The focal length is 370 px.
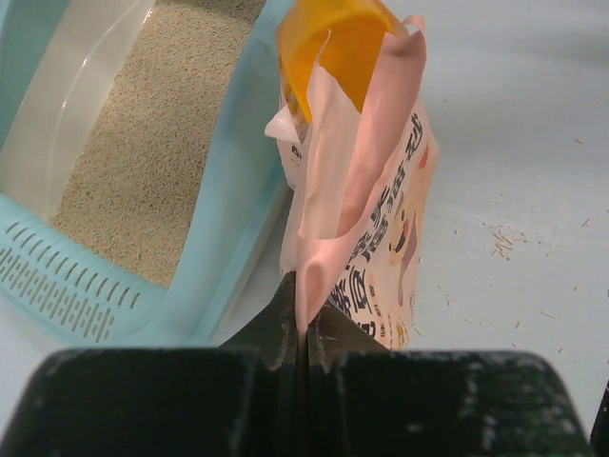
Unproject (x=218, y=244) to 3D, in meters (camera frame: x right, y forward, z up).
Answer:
(-0.072, 0.302, -0.010)

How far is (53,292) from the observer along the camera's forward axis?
0.35m

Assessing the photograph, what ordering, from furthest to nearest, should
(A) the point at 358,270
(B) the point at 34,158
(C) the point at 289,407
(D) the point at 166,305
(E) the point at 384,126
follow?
1. (B) the point at 34,158
2. (D) the point at 166,305
3. (A) the point at 358,270
4. (E) the point at 384,126
5. (C) the point at 289,407

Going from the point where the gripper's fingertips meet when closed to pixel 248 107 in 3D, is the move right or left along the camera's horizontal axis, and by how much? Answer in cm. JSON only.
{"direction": "left", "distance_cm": 4.2}

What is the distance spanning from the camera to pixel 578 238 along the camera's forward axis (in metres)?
0.34

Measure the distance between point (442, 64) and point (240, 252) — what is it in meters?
0.29

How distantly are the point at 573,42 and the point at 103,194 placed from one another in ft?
1.80

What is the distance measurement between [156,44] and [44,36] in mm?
123

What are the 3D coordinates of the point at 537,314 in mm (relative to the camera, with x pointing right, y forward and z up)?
(213, 343, -78)

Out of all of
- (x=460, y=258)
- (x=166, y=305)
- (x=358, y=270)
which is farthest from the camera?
(x=460, y=258)

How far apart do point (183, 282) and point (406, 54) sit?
0.25 metres

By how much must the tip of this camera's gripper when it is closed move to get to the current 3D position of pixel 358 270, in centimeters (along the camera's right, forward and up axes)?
(2.5, 2.3, -0.1)

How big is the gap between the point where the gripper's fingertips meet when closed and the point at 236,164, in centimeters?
16.2

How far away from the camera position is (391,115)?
0.340ft

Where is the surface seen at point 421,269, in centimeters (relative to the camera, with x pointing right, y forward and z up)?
(11.3, 37.2, -3.9)

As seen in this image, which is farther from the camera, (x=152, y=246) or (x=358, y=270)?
(x=152, y=246)

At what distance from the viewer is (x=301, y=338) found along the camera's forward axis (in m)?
0.09

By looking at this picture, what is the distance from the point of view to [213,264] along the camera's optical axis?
307mm

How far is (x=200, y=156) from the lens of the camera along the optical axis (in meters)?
0.44

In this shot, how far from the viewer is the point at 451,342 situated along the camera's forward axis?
0.36m

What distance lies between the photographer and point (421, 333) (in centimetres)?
36.5

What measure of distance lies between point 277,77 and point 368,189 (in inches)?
8.51

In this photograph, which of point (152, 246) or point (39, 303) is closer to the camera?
point (39, 303)

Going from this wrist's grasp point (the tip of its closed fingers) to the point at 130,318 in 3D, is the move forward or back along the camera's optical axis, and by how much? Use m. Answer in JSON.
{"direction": "forward", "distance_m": 0.176}

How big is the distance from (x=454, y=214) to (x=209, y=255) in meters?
0.24

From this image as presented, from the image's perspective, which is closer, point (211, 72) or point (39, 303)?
point (39, 303)

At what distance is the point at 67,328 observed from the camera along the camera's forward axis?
0.34 m
